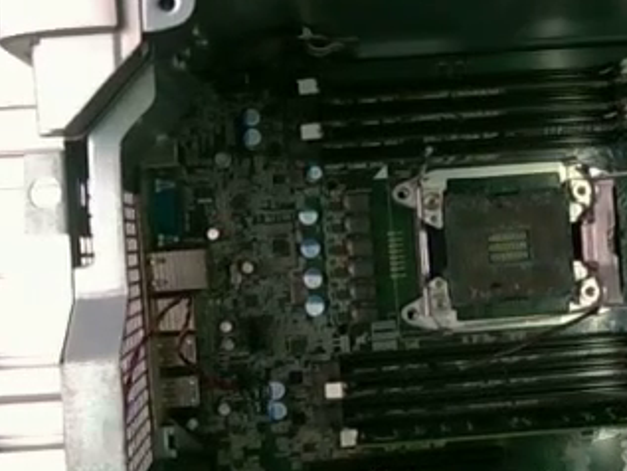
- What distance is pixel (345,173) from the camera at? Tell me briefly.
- Maybe 0.364 meters.
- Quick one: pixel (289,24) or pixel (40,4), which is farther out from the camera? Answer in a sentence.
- Pixel (289,24) is farther.
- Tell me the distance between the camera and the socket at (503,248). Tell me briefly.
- About 0.364 meters.
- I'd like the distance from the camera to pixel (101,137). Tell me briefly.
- 0.226 meters.
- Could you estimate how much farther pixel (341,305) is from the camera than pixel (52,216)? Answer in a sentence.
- Depth difference is 0.138 meters.
